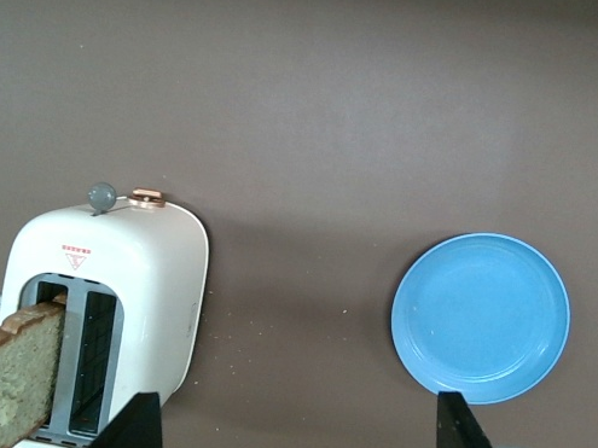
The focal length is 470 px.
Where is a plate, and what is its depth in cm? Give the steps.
Position in the image: (480, 315)
Endpoints: (397, 292), (564, 341)
Size in the image = √((564 − 397)² + (341 − 292)²) = 174 px
Physical size ≈ 19.7 cm
Distance from the camera = focal length × physical size ÷ size in the image = 470 × 19.7 ÷ 174 = 53.2 cm
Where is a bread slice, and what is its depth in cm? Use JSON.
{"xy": [3, 383], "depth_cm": 33.9}
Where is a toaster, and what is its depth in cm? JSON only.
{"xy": [126, 256], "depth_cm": 37.6}
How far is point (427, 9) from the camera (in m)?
0.507
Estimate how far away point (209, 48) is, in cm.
51.4
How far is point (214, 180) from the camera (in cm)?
53.0
